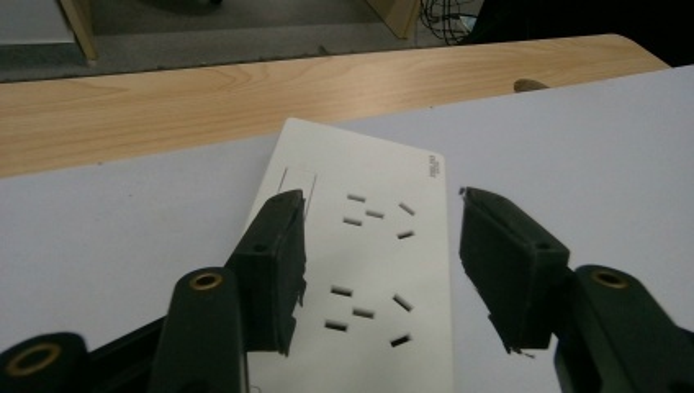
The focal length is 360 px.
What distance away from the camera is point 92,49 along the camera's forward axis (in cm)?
111.0

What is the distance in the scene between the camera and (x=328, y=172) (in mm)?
164

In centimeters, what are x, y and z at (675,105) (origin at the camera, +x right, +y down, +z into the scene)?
(30.4, -8.5, 32.8)

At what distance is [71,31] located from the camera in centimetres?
104.3

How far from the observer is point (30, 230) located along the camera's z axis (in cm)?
14.7

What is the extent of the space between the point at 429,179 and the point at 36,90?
0.24 m

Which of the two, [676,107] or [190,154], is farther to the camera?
[676,107]

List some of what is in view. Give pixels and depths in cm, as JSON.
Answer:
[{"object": "strip", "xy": [372, 254], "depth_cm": 14.2}]

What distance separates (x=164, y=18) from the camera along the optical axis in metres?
1.34

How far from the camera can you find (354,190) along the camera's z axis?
0.525 feet

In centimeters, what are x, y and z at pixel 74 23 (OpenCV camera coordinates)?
(-79.9, -50.7, 103.2)

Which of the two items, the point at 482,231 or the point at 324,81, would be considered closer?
the point at 482,231

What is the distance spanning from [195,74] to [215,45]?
1.21 metres

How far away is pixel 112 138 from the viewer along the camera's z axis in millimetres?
209

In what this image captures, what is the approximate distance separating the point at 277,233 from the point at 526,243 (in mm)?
52

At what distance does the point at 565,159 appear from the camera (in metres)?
0.25

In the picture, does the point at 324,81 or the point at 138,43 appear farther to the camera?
the point at 138,43

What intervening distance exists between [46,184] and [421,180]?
17.3 centimetres
